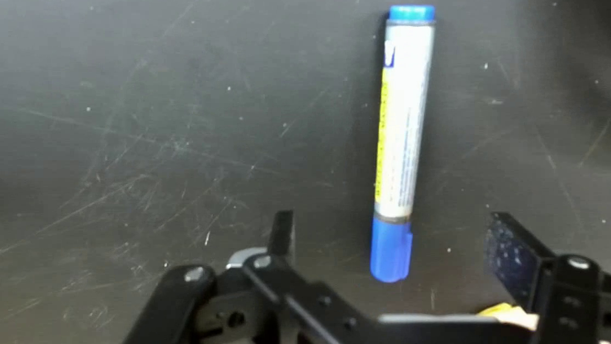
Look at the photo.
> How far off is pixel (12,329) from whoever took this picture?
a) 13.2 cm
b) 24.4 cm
b) 24.4 cm
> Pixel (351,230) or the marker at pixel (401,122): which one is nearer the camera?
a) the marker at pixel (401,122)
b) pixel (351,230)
a) the marker at pixel (401,122)
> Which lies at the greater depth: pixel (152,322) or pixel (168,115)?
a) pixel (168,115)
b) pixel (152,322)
a) pixel (168,115)
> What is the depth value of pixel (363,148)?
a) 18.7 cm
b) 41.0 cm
a) 18.7 cm
